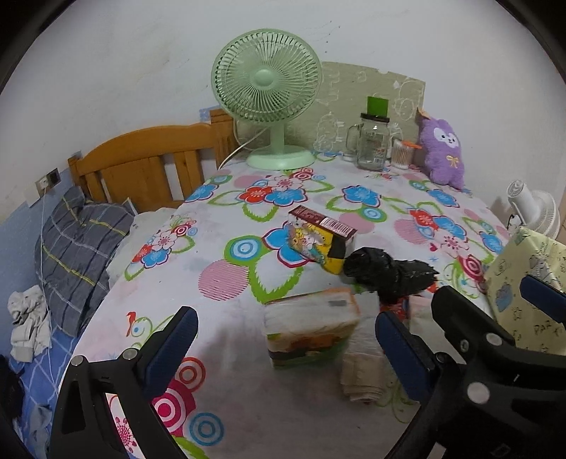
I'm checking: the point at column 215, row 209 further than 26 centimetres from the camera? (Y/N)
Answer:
Y.
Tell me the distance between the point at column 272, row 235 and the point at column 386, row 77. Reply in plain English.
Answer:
Roughly 57.1 centimetres in a straight line.
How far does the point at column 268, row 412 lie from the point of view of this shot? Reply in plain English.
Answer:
About 12.3 centimetres from the camera.
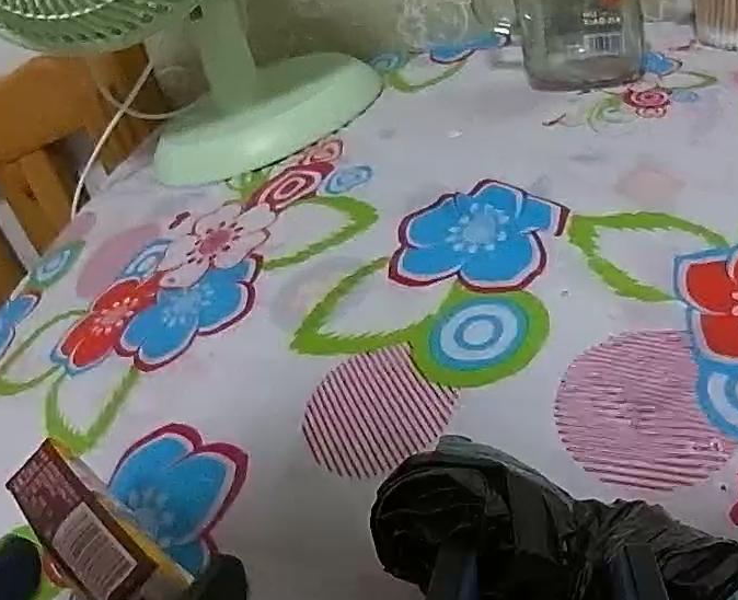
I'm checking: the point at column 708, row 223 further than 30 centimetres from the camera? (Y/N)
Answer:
N.
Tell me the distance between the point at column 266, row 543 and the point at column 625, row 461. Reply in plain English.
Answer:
Roughly 10.8 centimetres in a straight line.
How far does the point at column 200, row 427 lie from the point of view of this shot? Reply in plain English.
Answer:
About 24.3 centimetres from the camera.
